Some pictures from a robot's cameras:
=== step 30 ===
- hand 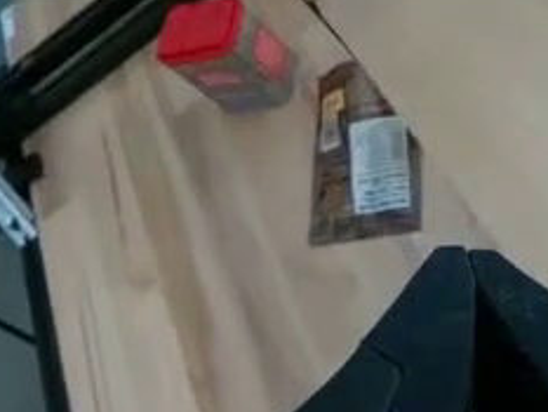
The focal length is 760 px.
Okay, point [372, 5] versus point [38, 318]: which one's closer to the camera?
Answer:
Point [372, 5].
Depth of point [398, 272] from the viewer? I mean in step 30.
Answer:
About 0.468 metres.
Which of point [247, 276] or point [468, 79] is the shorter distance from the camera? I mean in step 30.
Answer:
Point [468, 79].
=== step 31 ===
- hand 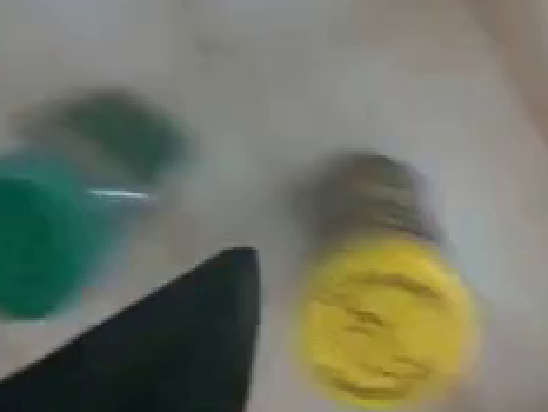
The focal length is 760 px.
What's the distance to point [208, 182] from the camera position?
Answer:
About 0.308 metres.
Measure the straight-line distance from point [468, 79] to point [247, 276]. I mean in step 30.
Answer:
About 0.258 metres.
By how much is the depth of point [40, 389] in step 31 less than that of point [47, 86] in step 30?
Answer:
0.654 metres.
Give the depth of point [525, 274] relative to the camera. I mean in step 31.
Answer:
About 0.308 metres.
